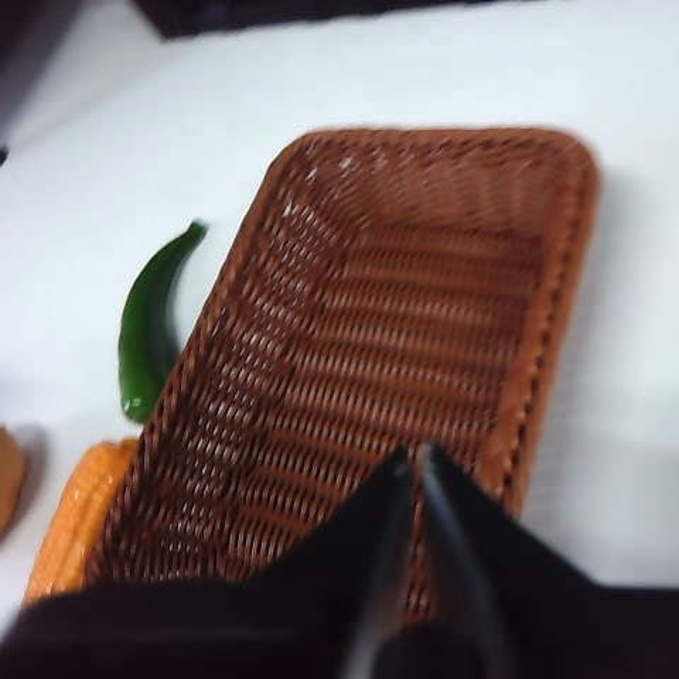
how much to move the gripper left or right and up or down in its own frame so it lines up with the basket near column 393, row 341 To center the basket near column 393, row 341 on the tool axis, the gripper moves 1.4 centimeters to the left and 6.0 centimeters down.
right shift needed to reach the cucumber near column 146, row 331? no
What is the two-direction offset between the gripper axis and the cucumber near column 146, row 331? It's 17.7 centimeters to the left and 7.4 centimeters down in the gripper's frame.
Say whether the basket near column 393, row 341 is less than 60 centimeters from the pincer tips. yes
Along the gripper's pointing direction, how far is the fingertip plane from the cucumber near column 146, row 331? Estimated 28.4 centimeters.
